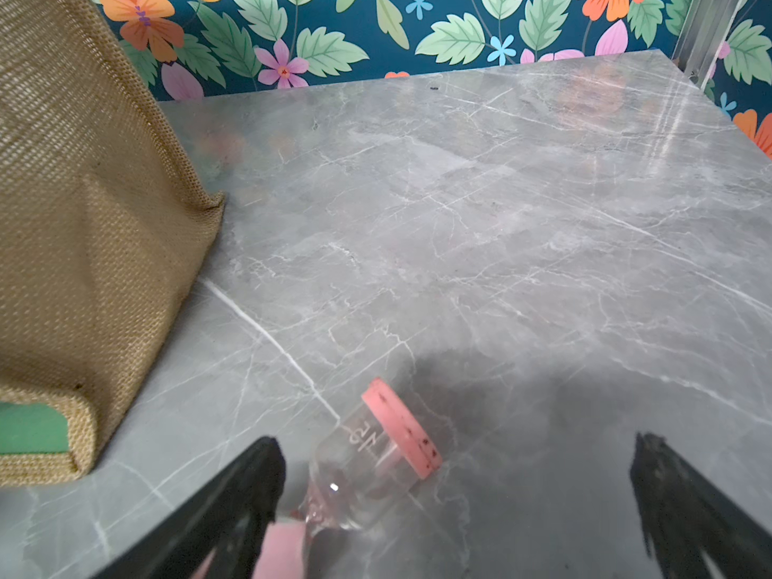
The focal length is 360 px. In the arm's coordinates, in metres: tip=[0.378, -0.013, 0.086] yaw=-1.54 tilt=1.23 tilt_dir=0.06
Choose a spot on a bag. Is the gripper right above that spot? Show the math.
Bag: at (71, 217)
Going straight down, the gripper lands at: (466, 521)
Offset right in the image ≈ -0.162 m
Offset up in the image ≈ 0.086 m
Image right, in the arm's axes = (cos(yaw), sin(yaw)) = (cos(-1.54), sin(-1.54)) = (0.031, -1.000)
Image up, in the arm's axes = (-sin(yaw), cos(yaw)) = (1.000, 0.031)
Move = offset right × image right + offset up × image up = -0.162 × (0.031, -1.000) + 0.086 × (1.000, 0.031) = (0.081, 0.165) m
New position = tip + move = (0.378, -0.013) + (0.081, 0.165) = (0.459, 0.152) m
Length of the move = √(0.081² + 0.165²) = 0.184 m
Lined up (within 0.02 m)? 0.184 ≥ 0.02, so no
